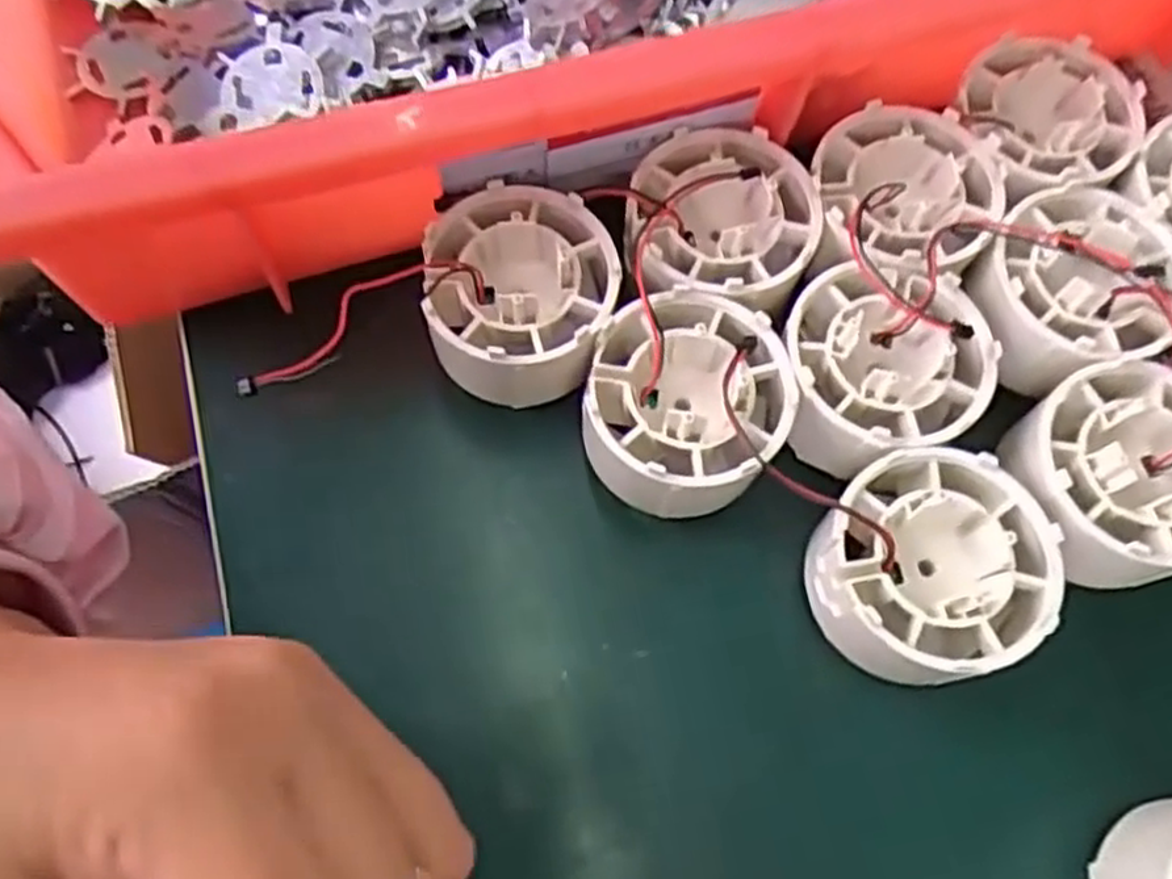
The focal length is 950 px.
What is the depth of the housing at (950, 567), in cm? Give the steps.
Endpoints: (802, 571), (1063, 571)
True size ≈ 6.4 cm
Size in pixels = 1063 - 802 = 261 px
Depth = focal length * true size / size in pixels = 950 * 6.4 / 261 = 23.3 cm
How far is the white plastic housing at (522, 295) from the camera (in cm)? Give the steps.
Endpoints: (521, 184), (521, 409)
True size ≈ 6.1 cm
Size in pixels = 409 - 184 = 225 px
Depth = focal length * true size / size in pixels = 950 * 6.1 / 225 = 25.8 cm
